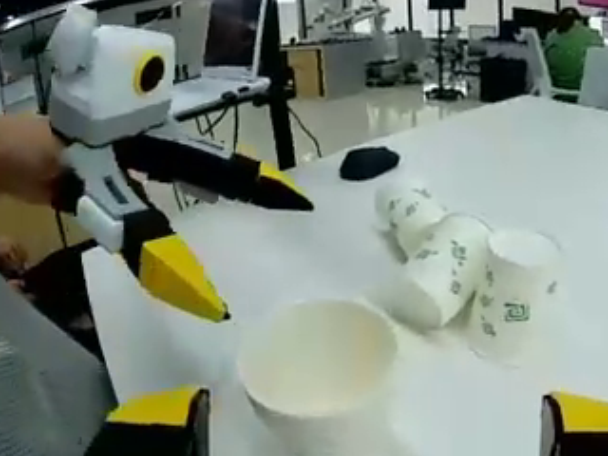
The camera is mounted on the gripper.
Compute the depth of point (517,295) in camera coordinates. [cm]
About 23.3 cm
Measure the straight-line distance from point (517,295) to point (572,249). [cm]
About 18.9 cm
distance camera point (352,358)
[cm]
About 19.3 cm
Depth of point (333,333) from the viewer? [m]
About 0.201 m
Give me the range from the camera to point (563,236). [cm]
About 38.0 cm
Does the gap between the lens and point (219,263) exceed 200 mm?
Yes
